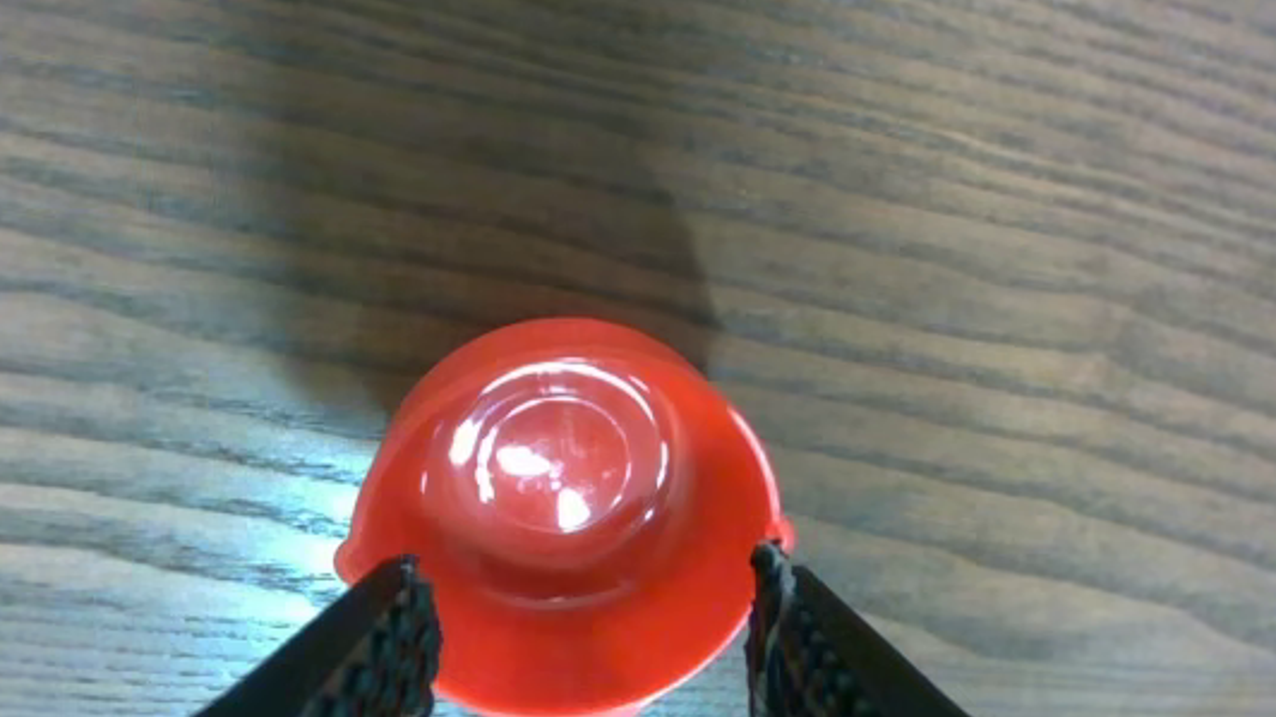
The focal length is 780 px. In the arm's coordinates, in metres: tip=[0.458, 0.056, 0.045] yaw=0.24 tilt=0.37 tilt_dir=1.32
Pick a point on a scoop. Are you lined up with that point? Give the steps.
Scoop: at (569, 487)
Spot straight below the gripper: (556, 505)
Error right in the image ≈ 0.003 m
Error up in the image ≈ 0.002 m
Image right, in the arm's axes = (cos(yaw), sin(yaw)) = (cos(0.24), sin(0.24)) = (0.971, 0.238)
Image up, in the arm's axes = (-sin(yaw), cos(yaw)) = (-0.238, 0.971)
Move = error right × image right + error up × image up = 0.003 × (0.971, 0.238) + 0.002 × (-0.238, 0.971) = (0.002, 0.003) m
New position = tip + move = (0.458, 0.056) + (0.002, 0.003) = (0.460, 0.059) m
Distance to move = √(0.002² + 0.003²) = 0.004 m
Lined up (within 0.02 m)? 0.004 < 0.02, so yes
